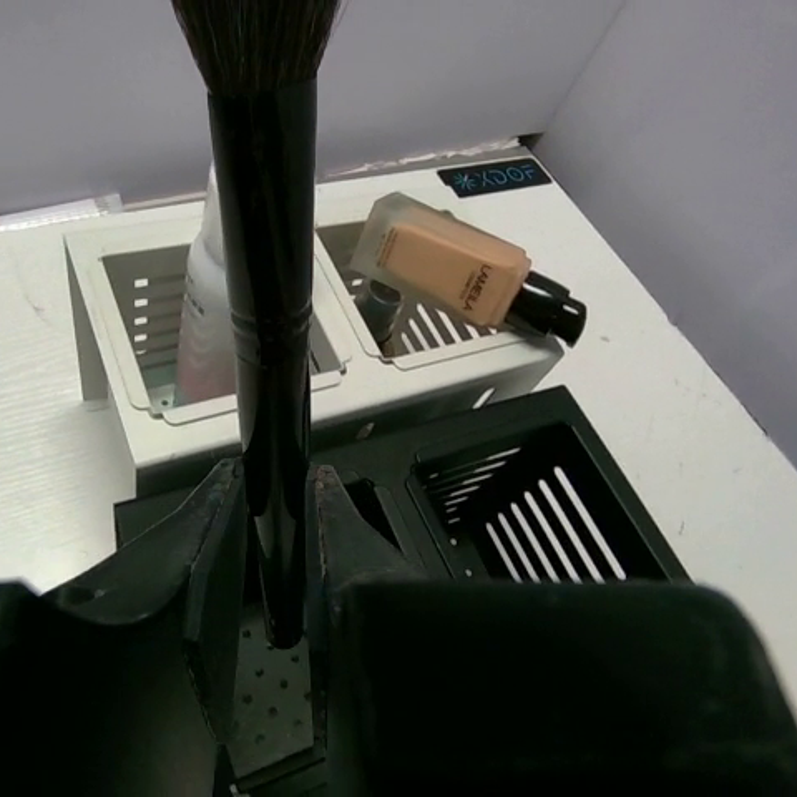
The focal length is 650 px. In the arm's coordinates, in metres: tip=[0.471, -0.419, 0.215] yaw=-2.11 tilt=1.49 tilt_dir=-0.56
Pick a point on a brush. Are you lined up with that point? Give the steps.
Brush: pixel (256, 48)
Where the gripper would land if lowered vertically: (277, 478)
Gap right in the picture ~ -0.022 m
Gap up in the picture ~ 0.008 m
Picture right, in the arm's axes = (cos(yaw), sin(yaw)) = (cos(-2.11), sin(-2.11)) = (-0.513, -0.858)
Picture up, in the arm's axes = (-sin(yaw), cos(yaw)) = (0.858, -0.513)
Move = gap right * picture right + gap up * picture up = -0.022 * (-0.513, -0.858) + 0.008 * (0.858, -0.513) = (0.018, 0.015) m
Target = tip + move = (0.471, -0.419) + (0.018, 0.015) = (0.489, -0.404) m
Distance to move = sqrt(0.018**2 + 0.015**2) = 0.023 m
Lined up (within 0.02 m)? 0.023 >= 0.02, so no
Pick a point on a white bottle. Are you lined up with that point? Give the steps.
White bottle: pixel (205, 341)
Where the gripper would land if lowered vertically: (277, 478)
Gap right in the picture ~ -0.017 m
Gap up in the picture ~ 0.101 m
Picture right, in the arm's axes = (cos(yaw), sin(yaw)) = (cos(-2.11), sin(-2.11)) = (-0.513, -0.858)
Picture up, in the arm's axes = (-sin(yaw), cos(yaw)) = (0.858, -0.513)
Move = gap right * picture right + gap up * picture up = -0.017 * (-0.513, -0.858) + 0.101 * (0.858, -0.513) = (0.095, -0.037) m
Target = tip + move = (0.471, -0.419) + (0.095, -0.037) = (0.566, -0.456) m
Distance to move = sqrt(0.095**2 + (-0.037)**2) = 0.102 m
Lined up (within 0.02 m)? 0.102 >= 0.02, so no
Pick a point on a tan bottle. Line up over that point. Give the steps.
Tan bottle: pixel (440, 261)
Where the gripper would land if lowered vertically: (277, 478)
Gap right in the picture ~ 0.073 m
Gap up in the picture ~ 0.131 m
Picture right, in the arm's axes = (cos(yaw), sin(yaw)) = (cos(-2.11), sin(-2.11)) = (-0.513, -0.858)
Picture up, in the arm's axes = (-sin(yaw), cos(yaw)) = (0.858, -0.513)
Move = gap right * picture right + gap up * picture up = 0.073 * (-0.513, -0.858) + 0.131 * (0.858, -0.513) = (0.075, -0.130) m
Target = tip + move = (0.471, -0.419) + (0.075, -0.130) = (0.546, -0.549) m
Distance to move = sqrt(0.075**2 + (-0.130)**2) = 0.150 m
Lined up already (within 0.02 m)? 0.150 >= 0.02, so no
